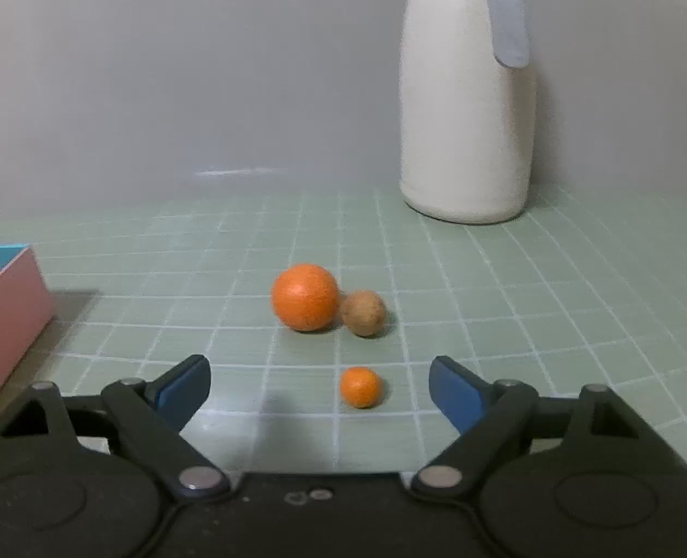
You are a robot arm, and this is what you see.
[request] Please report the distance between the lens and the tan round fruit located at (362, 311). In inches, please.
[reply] Around 8.8 inches.
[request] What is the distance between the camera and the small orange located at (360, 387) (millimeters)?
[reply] Around 184 millimeters.
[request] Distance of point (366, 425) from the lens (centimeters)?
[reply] Around 18.1 centimeters.
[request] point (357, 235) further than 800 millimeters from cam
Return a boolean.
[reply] False
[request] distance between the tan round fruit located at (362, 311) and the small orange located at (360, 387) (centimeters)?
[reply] Around 5.0 centimeters.
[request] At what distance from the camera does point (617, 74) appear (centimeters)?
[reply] Around 38.6 centimeters.
